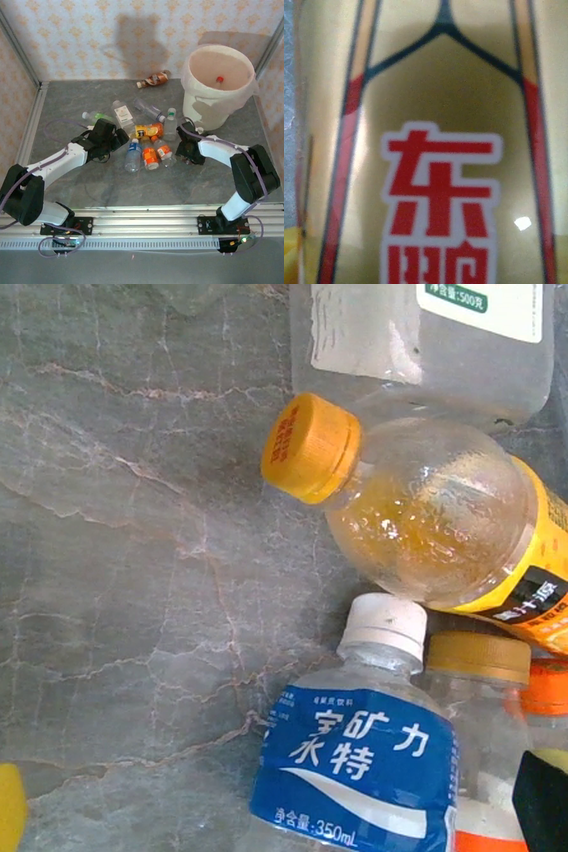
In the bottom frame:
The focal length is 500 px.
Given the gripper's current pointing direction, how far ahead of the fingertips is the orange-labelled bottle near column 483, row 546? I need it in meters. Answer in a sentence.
Looking down the gripper's axis, the fingertips are behind the orange-labelled bottle near column 483, row 546 by 0.084 meters.
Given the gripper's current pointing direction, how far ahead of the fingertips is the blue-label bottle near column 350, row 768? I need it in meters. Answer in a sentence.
Looking down the gripper's axis, the fingertips are behind the blue-label bottle near column 350, row 768 by 0.041 meters.
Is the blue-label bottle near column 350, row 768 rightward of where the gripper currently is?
Yes
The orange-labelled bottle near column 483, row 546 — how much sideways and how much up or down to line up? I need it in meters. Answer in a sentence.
To point right at the orange-labelled bottle near column 483, row 546, I need to shift 0.069 meters to the right and 0.014 meters up.
